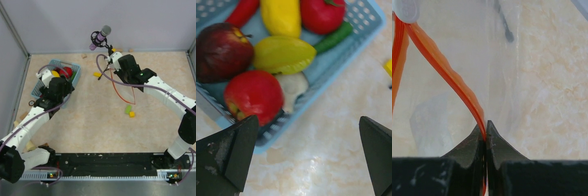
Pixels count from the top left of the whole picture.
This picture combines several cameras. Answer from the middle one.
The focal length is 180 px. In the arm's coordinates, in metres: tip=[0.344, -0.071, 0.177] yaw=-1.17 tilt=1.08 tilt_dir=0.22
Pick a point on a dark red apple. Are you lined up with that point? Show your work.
Dark red apple: at (219, 50)
Going straight down, the gripper lands at: (287, 124)
Gap right in the picture ≈ -0.086 m
Gap up in the picture ≈ 0.087 m
Picture right, in the arm's axes = (cos(yaw), sin(yaw)) = (cos(-1.17), sin(-1.17)) = (0.390, -0.921)
Picture up, in the arm's axes = (-sin(yaw), cos(yaw)) = (0.921, 0.390)
Move = gap right * picture right + gap up * picture up = -0.086 * (0.390, -0.921) + 0.087 * (0.921, 0.390) = (0.047, 0.113) m
New position = tip + move = (0.344, -0.071) + (0.047, 0.113) = (0.391, 0.042) m
Length of the move = sqrt(0.047^2 + 0.113^2) = 0.122 m
Lined up (within 0.02 m)? 0.122 >= 0.02, so no
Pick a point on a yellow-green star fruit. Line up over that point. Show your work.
Yellow-green star fruit: at (284, 53)
Going straight down, the gripper lands at: (287, 124)
Gap right in the picture ≈ -0.001 m
Gap up in the picture ≈ 0.102 m
Picture right, in the arm's axes = (cos(yaw), sin(yaw)) = (cos(-1.17), sin(-1.17)) = (0.390, -0.921)
Picture up, in the arm's axes = (-sin(yaw), cos(yaw)) = (0.921, 0.390)
Move = gap right * picture right + gap up * picture up = -0.001 * (0.390, -0.921) + 0.102 * (0.921, 0.390) = (0.094, 0.041) m
New position = tip + move = (0.344, -0.071) + (0.094, 0.041) = (0.438, -0.030) m
Length of the move = sqrt(0.094^2 + 0.041^2) = 0.103 m
Lined up to begin with (within 0.02 m)? 0.103 >= 0.02, so no
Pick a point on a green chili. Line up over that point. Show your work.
Green chili: at (333, 36)
Going straight down, the gripper lands at: (287, 124)
Gap right in the picture ≈ 0.089 m
Gap up in the picture ≈ 0.156 m
Picture right, in the arm's axes = (cos(yaw), sin(yaw)) = (cos(-1.17), sin(-1.17)) = (0.390, -0.921)
Picture up, in the arm's axes = (-sin(yaw), cos(yaw)) = (0.921, 0.390)
Move = gap right * picture right + gap up * picture up = 0.089 * (0.390, -0.921) + 0.156 * (0.921, 0.390) = (0.178, -0.021) m
New position = tip + move = (0.344, -0.071) + (0.178, -0.021) = (0.522, -0.092) m
Length of the move = sqrt(0.178^2 + (-0.021)^2) = 0.179 m
Lined up to begin with (within 0.02 m)? 0.179 >= 0.02, so no
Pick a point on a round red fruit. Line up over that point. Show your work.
Round red fruit: at (251, 96)
Going straight down, the gripper lands at: (287, 124)
Gap right in the picture ≈ -0.045 m
Gap up in the picture ≈ 0.033 m
Picture right, in the arm's axes = (cos(yaw), sin(yaw)) = (cos(-1.17), sin(-1.17)) = (0.390, -0.921)
Picture up, in the arm's axes = (-sin(yaw), cos(yaw)) = (0.921, 0.390)
Move = gap right * picture right + gap up * picture up = -0.045 * (0.390, -0.921) + 0.033 * (0.921, 0.390) = (0.013, 0.054) m
New position = tip + move = (0.344, -0.071) + (0.013, 0.054) = (0.357, -0.017) m
Length of the move = sqrt(0.013^2 + 0.054^2) = 0.056 m
Lined up to begin with (within 0.02 m)? 0.056 >= 0.02, so no
